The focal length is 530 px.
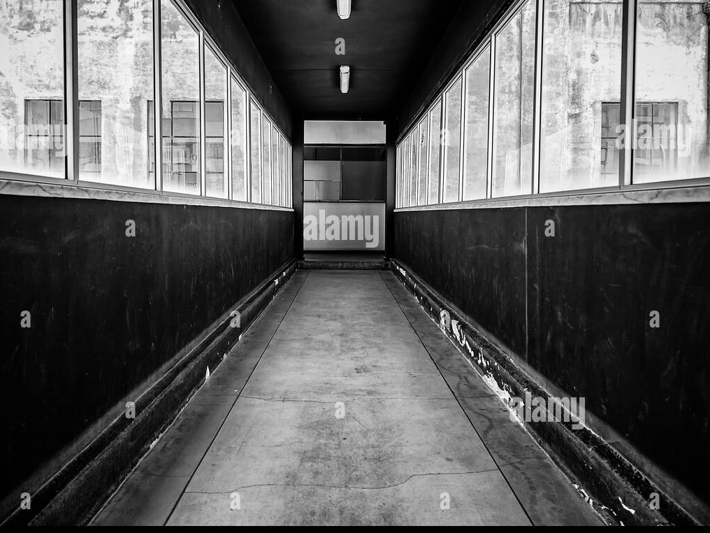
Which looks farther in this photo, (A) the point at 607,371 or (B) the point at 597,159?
(B) the point at 597,159

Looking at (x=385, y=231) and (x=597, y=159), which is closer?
(x=597, y=159)

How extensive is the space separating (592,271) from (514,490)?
972 millimetres

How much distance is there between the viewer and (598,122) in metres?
2.41

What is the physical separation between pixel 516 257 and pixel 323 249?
11.5m

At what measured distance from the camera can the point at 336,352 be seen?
4.48 m

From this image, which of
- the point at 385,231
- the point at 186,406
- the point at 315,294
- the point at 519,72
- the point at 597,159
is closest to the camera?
the point at 597,159

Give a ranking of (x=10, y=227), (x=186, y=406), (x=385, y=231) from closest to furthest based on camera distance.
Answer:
1. (x=10, y=227)
2. (x=186, y=406)
3. (x=385, y=231)

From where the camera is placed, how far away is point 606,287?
7.07 feet

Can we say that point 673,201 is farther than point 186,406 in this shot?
No

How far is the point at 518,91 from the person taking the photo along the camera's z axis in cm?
374

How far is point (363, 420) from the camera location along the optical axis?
2.97 m

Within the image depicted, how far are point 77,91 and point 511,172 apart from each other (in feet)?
9.36

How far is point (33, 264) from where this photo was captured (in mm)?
1679

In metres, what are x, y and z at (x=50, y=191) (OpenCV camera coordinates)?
(-1.04, -0.26, 1.77)

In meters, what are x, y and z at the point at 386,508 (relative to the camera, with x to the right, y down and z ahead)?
(0.12, 0.93, 2.04)

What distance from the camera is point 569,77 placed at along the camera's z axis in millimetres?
3071

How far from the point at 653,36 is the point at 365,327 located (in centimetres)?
395

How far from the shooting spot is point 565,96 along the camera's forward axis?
3101mm

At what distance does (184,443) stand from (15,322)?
1300 mm

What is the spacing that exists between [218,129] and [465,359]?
9.61 ft

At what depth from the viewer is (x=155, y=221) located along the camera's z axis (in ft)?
9.45

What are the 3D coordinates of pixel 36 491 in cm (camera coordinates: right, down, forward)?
(-101, 71, 165)
